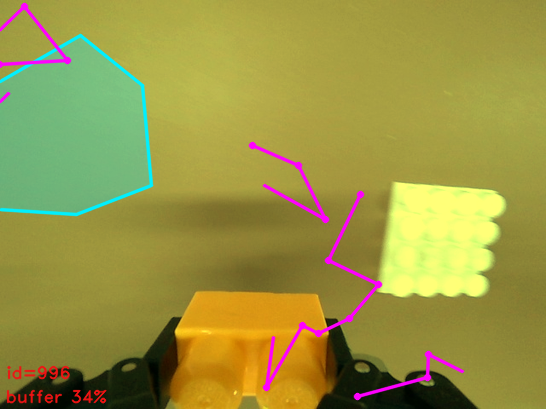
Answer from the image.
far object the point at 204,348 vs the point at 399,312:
The point at 399,312
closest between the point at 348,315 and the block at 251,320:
The block at 251,320
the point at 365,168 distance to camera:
35.0 cm
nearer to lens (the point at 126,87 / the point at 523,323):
The point at 126,87
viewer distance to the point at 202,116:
31.2 cm
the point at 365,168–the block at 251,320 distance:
25.2 cm
